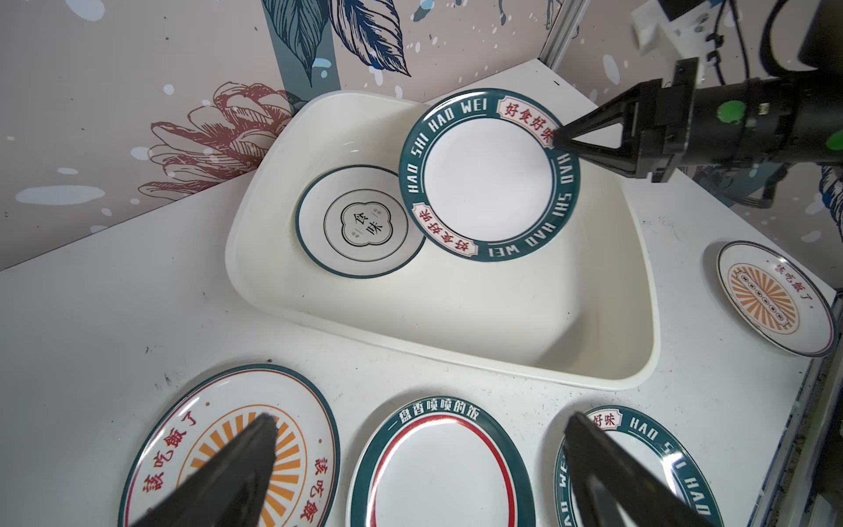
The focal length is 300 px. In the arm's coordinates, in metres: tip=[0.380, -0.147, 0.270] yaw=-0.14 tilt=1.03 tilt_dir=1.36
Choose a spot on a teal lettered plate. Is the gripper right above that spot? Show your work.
Teal lettered plate: at (488, 176)
Going straight down, the gripper lands at: (388, 447)
Gap right in the picture ≈ 0.091 m
Gap up in the picture ≈ 0.229 m
Picture right, in the arm's axes = (cos(yaw), sin(yaw)) = (cos(-0.14), sin(-0.14)) = (0.990, -0.140)
Picture up, in the arm's axes = (-sin(yaw), cos(yaw)) = (0.140, 0.990)
Move = gap right × picture right + gap up × picture up = 0.091 × (0.990, -0.140) + 0.229 × (0.140, 0.990) = (0.122, 0.214) m
Goal = tip + move = (0.380, -0.147) + (0.122, 0.214) = (0.502, 0.067) m
Distance to move = √(0.122² + 0.214²) = 0.246 m
Lined up (within 0.02 m)? 0.246 ≥ 0.02, so no
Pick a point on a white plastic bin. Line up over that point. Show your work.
White plastic bin: at (455, 315)
Going straight down, the gripper lands at: (388, 447)
Gap right in the picture ≈ 0.080 m
Gap up in the picture ≈ 0.136 m
Picture right, in the arm's axes = (cos(yaw), sin(yaw)) = (cos(-0.14), sin(-0.14)) = (0.990, -0.140)
Picture up, in the arm's axes = (-sin(yaw), cos(yaw)) = (0.140, 0.990)
Move = gap right × picture right + gap up × picture up = 0.080 × (0.990, -0.140) + 0.136 × (0.140, 0.990) = (0.098, 0.123) m
Goal = tip + move = (0.380, -0.147) + (0.098, 0.123) = (0.478, -0.024) m
Distance to move = √(0.098² + 0.123²) = 0.157 m
Lined up to begin with (within 0.02 m)? 0.157 ≥ 0.02, so no
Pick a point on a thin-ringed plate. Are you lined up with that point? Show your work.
Thin-ringed plate: at (361, 222)
Going straight down, the gripper lands at: (388, 447)
Gap right in the picture ≈ -0.051 m
Gap up in the picture ≈ 0.254 m
Picture right, in the arm's axes = (cos(yaw), sin(yaw)) = (cos(-0.14), sin(-0.14)) = (0.990, -0.140)
Picture up, in the arm's axes = (-sin(yaw), cos(yaw)) = (0.140, 0.990)
Move = gap right × picture right + gap up × picture up = -0.051 × (0.990, -0.140) + 0.254 × (0.140, 0.990) = (-0.015, 0.259) m
Goal = tip + move = (0.380, -0.147) + (-0.015, 0.259) = (0.365, 0.112) m
Distance to move = √((-0.015)² + 0.259²) = 0.259 m
Lined up (within 0.02 m)? 0.259 ≥ 0.02, so no
